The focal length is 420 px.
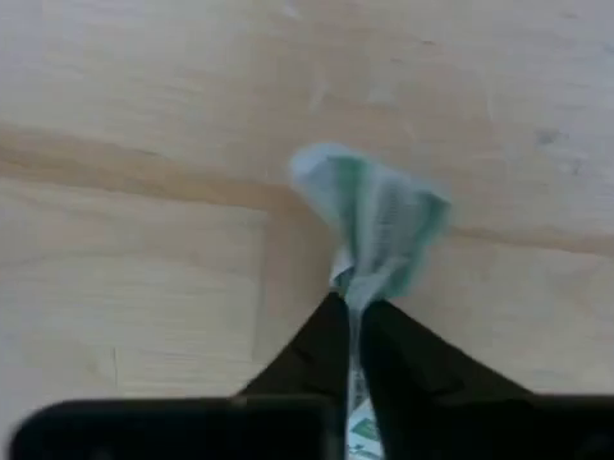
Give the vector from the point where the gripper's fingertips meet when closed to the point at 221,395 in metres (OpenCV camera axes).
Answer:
(-0.037, 0.029, 0.013)

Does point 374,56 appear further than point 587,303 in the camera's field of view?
No

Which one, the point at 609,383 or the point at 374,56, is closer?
the point at 374,56

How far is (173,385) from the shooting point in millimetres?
122

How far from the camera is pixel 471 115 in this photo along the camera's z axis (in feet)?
0.302

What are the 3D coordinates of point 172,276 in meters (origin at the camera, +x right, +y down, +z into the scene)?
(-0.035, 0.012, 0.107)

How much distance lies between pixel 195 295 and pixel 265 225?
28mm

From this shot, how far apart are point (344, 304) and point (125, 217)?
0.187 ft

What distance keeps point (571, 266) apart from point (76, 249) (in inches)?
5.03

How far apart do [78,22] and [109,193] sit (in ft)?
0.119

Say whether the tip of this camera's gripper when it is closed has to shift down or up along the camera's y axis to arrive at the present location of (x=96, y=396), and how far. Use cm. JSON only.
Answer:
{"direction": "down", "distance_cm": 3.0}

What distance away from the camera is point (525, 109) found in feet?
0.301

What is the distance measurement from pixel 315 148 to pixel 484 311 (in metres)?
0.065

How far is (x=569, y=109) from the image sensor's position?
9.2 cm

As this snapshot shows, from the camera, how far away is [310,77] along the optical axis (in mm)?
89

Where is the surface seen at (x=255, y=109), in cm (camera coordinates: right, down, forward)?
(-1.1, -2.6, 9.1)

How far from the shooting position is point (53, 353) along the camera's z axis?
0.382 feet

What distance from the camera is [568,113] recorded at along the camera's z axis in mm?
92

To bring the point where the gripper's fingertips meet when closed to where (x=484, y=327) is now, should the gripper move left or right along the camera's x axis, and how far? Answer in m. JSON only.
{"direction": "right", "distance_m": 0.038}

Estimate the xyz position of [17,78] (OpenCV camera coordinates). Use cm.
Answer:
(-6.2, -3.2, 8.8)

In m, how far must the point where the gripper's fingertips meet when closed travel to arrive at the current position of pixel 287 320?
0.018

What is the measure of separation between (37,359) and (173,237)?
0.190 ft

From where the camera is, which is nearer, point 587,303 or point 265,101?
point 265,101

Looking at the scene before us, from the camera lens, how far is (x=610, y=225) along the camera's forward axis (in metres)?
0.103

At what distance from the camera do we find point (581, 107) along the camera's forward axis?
92 mm
